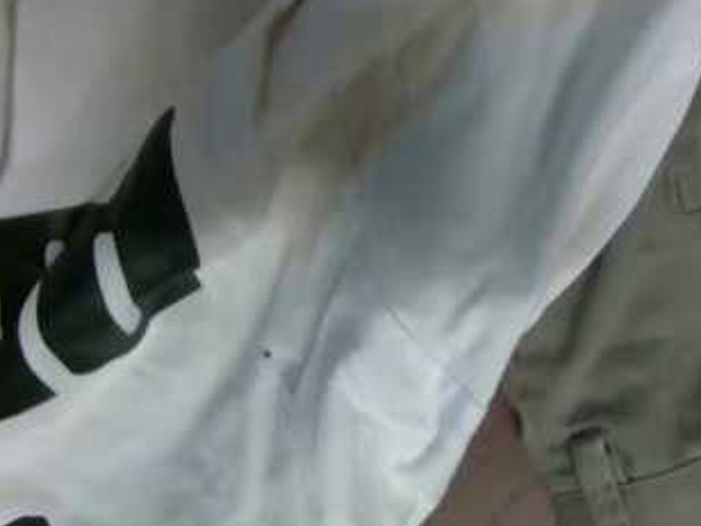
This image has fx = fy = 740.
### What's the camera's distance to the spot at (638, 354)? Reply in plain English.
Estimated at 21.6 centimeters.

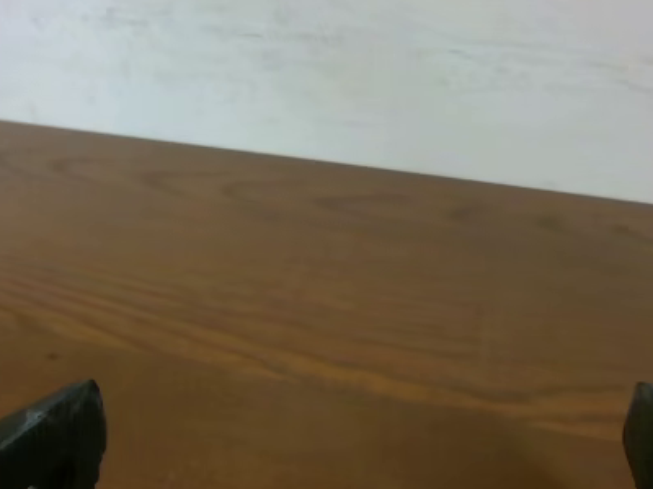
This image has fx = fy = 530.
### What's the camera's distance to the spot at (80, 284)? Reply in plain English.
Estimated at 41.2 centimeters.

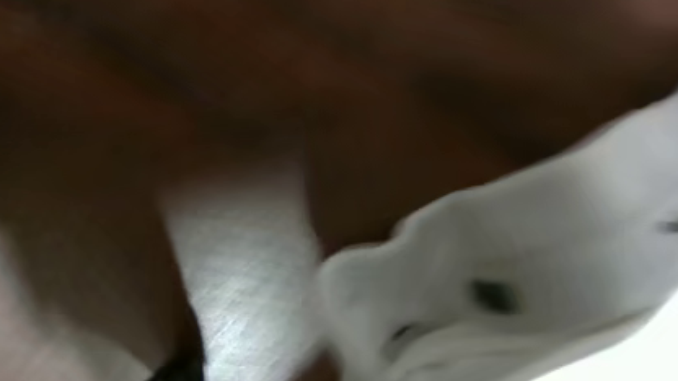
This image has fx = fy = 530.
### What's the camera's distance to the spot at (669, 140)? Reply in plain English.
Estimated at 9.0 centimeters.

